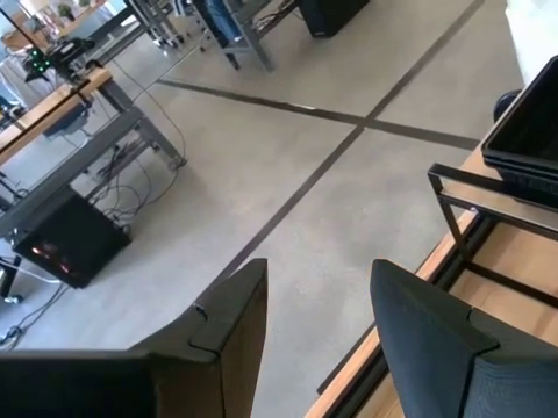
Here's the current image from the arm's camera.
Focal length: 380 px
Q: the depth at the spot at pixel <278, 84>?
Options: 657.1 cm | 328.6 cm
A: 328.6 cm
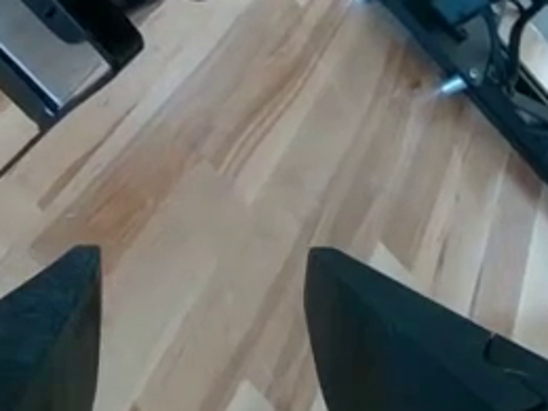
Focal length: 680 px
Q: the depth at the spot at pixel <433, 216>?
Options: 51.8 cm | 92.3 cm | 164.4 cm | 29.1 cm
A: 51.8 cm
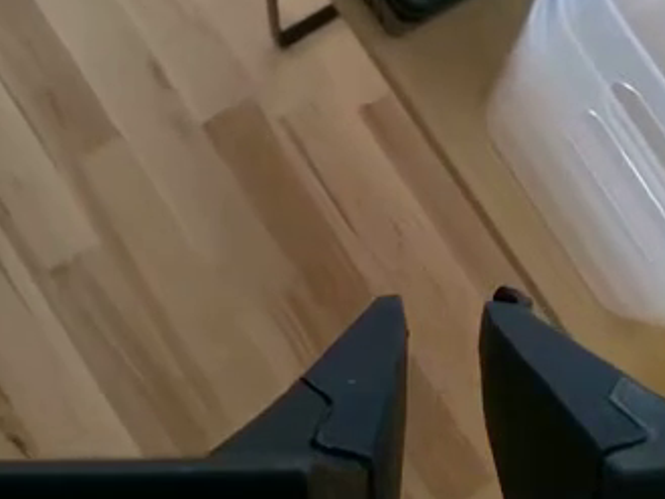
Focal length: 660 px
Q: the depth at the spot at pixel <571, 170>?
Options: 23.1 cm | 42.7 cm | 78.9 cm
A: 23.1 cm
